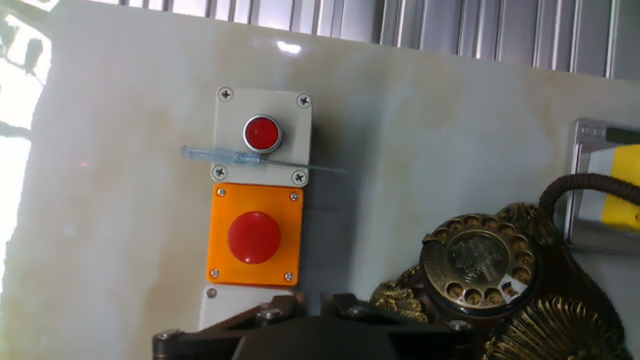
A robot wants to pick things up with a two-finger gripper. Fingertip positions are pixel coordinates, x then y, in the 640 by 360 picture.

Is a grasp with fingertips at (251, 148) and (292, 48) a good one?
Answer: No

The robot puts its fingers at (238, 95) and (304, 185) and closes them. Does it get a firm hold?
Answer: No

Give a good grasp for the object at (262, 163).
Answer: [[254, 195], [261, 85]]

